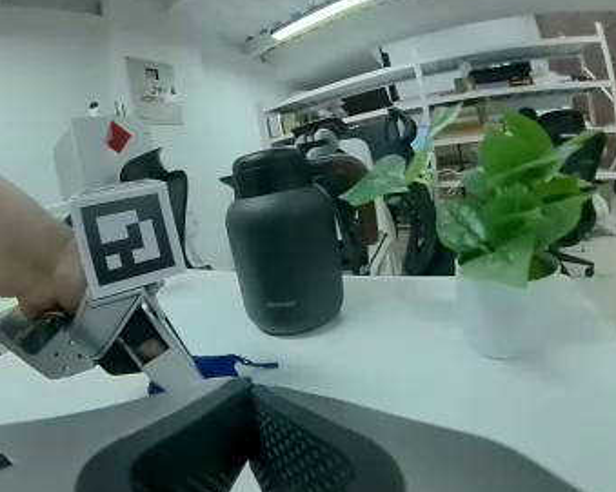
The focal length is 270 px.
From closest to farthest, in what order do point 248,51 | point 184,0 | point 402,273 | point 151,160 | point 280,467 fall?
point 280,467 < point 151,160 < point 402,273 < point 184,0 < point 248,51

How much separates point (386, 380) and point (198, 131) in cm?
259.6

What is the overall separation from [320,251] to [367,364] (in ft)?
0.411

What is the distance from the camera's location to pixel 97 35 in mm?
1396

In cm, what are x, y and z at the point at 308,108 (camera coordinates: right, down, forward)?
(4.3, -189.2, 355.3)

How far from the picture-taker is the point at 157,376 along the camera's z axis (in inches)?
6.89

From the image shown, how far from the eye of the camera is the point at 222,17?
7.741ft

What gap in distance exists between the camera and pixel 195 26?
2.221m

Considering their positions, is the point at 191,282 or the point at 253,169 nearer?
the point at 253,169

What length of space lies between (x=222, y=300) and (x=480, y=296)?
0.368 metres

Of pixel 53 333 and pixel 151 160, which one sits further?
pixel 151 160

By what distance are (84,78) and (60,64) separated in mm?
203

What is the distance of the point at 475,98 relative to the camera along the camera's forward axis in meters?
2.373

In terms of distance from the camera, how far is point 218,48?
255.5 cm

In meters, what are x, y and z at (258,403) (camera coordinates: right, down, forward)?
(-0.017, 0.060, 0.094)

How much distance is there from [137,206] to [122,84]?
224.8cm

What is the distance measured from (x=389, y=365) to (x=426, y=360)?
0.035 meters

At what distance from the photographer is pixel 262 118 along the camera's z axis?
3219 millimetres

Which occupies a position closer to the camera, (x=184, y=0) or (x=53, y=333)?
(x=53, y=333)

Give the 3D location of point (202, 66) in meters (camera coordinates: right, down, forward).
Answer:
(-1.003, -1.841, 2.338)

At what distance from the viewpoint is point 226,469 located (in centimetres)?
8.1

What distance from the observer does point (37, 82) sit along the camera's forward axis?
1.083 meters

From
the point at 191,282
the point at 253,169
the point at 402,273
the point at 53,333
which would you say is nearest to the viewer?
the point at 53,333
